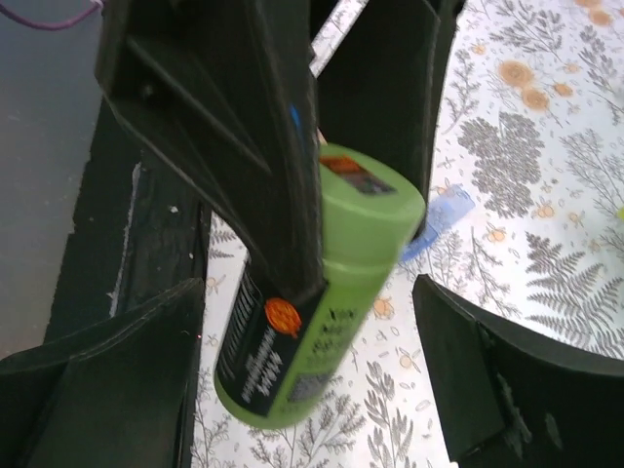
Query: How far does point (399, 245) lie from the point of view of this shot? Use cm.
Result: 11.2
Query: The green bottle at pixel (326, 294) is how far from the camera? Use cm.
Result: 11.4
Query: depth from camera for point (284, 153)
Use cm.
Result: 8.9
Query: quick q: point (495, 343) under 12 cm from the cam? Return a boolean.
Result: True
Query: Which is farther out, point (456, 266) or point (504, 411)?
Result: point (456, 266)
Query: Depth comparison between point (53, 277) and point (338, 34): which is farther?
Result: point (338, 34)
Query: Please estimate how far the green bottle at pixel (326, 294) lies from point (456, 266). Use cm.
Result: 26.3
